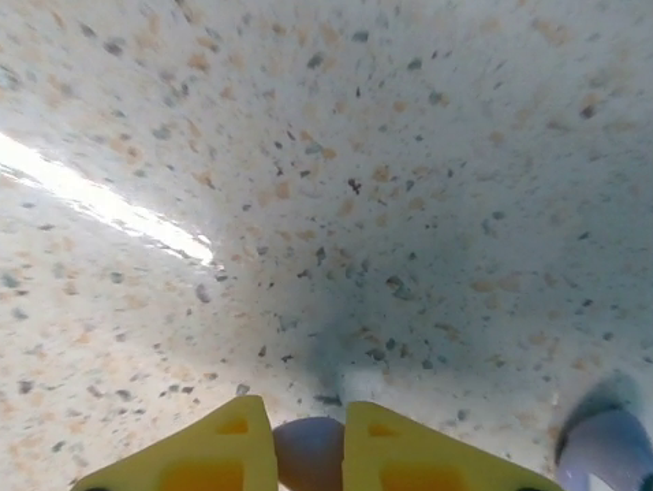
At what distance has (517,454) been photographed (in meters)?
0.114

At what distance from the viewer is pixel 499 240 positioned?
0.098 meters

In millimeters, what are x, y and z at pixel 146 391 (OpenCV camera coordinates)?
(-38, 31, 111)

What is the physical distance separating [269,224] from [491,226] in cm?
4.0

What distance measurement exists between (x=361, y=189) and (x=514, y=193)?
0.088ft

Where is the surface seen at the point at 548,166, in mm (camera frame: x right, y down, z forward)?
(38, -14, 93)

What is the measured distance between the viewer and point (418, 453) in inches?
2.88

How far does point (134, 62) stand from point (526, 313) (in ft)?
0.276

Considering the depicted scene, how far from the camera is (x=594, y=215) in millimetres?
96

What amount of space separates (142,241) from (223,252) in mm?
15

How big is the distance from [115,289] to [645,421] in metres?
0.109

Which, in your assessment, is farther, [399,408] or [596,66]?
[399,408]

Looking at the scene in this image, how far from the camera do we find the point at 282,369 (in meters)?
0.108

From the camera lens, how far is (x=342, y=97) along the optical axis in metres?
0.090

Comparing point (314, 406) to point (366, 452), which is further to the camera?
point (314, 406)

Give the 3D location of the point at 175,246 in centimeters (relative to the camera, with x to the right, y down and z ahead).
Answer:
(-2.8, 0.0, 9.9)

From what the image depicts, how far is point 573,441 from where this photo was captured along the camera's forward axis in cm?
10.9

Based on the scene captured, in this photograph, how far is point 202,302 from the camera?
4.07 inches

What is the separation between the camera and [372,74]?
0.088 meters

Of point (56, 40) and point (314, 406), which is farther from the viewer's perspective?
point (314, 406)
